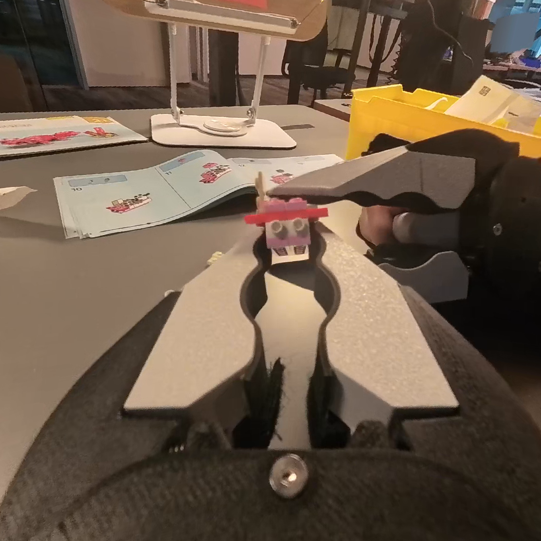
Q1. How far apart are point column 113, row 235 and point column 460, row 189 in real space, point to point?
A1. 26.6 centimetres

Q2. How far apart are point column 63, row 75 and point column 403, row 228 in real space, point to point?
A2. 436.7 centimetres

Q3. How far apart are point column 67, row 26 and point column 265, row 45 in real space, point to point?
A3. 374.3 centimetres

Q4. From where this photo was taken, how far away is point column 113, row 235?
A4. 28.6 centimetres

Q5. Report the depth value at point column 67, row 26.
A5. 307.7 centimetres

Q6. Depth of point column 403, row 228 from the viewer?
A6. 18.3 centimetres

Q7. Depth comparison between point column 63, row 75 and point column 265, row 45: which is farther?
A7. point column 63, row 75

